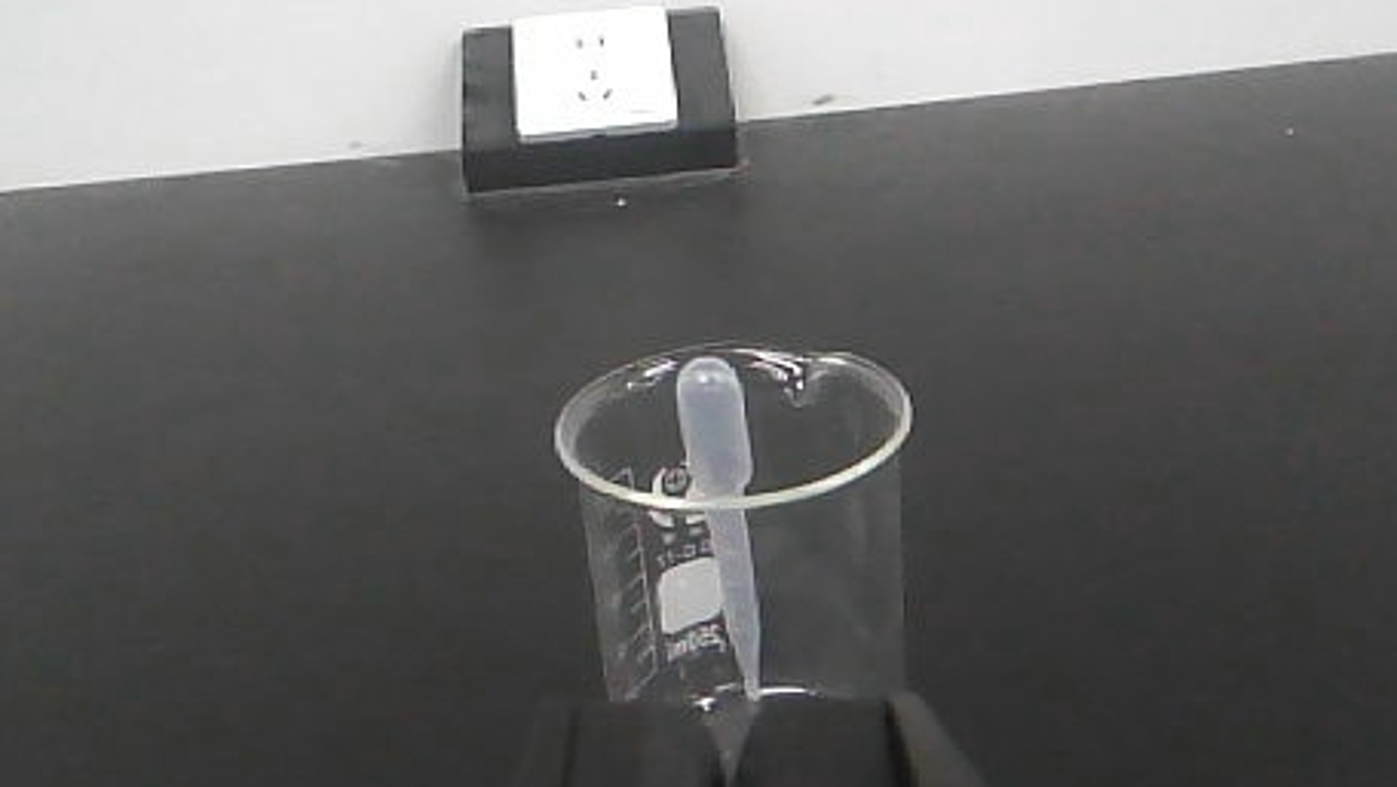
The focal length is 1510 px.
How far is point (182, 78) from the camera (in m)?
0.845
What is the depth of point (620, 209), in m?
0.743
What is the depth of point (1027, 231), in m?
0.661
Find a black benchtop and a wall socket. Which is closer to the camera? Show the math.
Black benchtop: at (166, 580), depth ≈ 45.6 cm
Wall socket: at (589, 71), depth ≈ 80.8 cm
Comparison: 45.6 < 80.8
Closer: black benchtop
